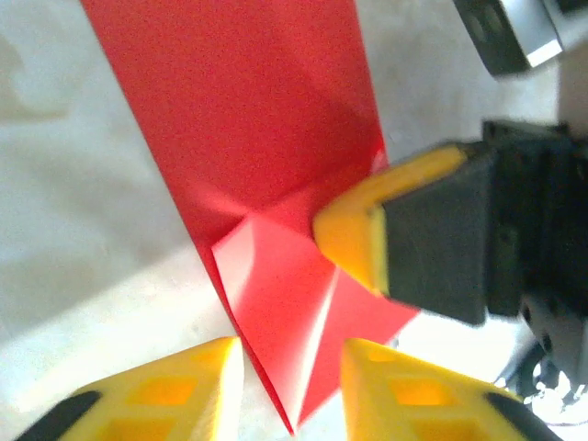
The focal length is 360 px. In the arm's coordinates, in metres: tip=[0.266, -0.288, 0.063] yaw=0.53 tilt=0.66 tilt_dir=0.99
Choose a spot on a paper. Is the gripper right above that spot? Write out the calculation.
Paper: pixel (249, 110)
Going straight down, the gripper lands at: (212, 294)
Error right in the picture ≈ 0.016 m
Error up in the picture ≈ 0.066 m
Picture right, in the arm's axes = (cos(yaw), sin(yaw)) = (cos(0.53), sin(0.53)) = (0.863, 0.506)
Picture up, in the arm's axes = (-sin(yaw), cos(yaw)) = (-0.506, 0.863)
Move = error right * picture right + error up * picture up = 0.016 * (0.863, 0.506) + 0.066 * (-0.506, 0.863) = (-0.020, 0.065) m
Goal = tip + move = (0.266, -0.288) + (-0.020, 0.065) = (0.246, -0.223) m
Length of the move = sqrt((-0.020)^2 + 0.065^2) = 0.068 m
Lined up (within 0.02 m)? 0.068 >= 0.02, so no
